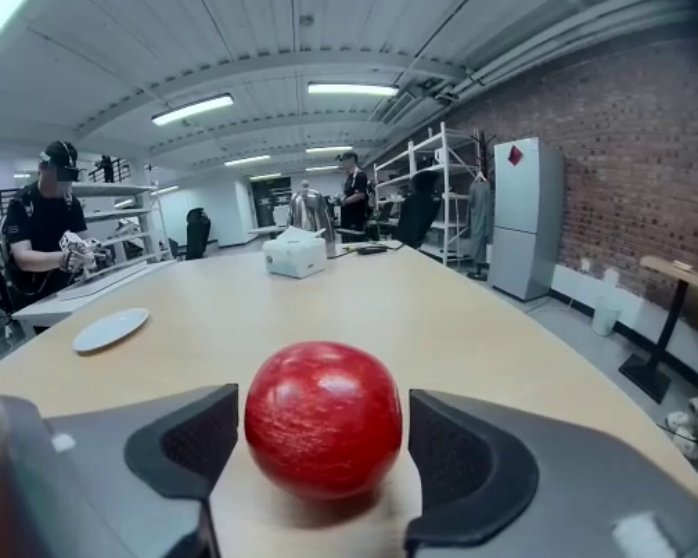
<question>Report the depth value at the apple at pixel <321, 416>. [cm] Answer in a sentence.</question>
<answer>Along the camera's viewing axis, the apple at pixel <321, 416> is 6.4 cm out.</answer>
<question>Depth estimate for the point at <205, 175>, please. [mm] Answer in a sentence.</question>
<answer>The point at <205, 175> appears at a camera distance of 4266 mm.</answer>
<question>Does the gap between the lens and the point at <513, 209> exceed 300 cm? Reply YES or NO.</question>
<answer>NO</answer>
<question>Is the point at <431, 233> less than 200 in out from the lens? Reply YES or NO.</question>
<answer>YES</answer>
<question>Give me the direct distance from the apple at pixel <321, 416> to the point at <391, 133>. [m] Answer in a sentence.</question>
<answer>The distance of the apple at pixel <321, 416> from the point at <391, 133> is about 5.824 m.</answer>
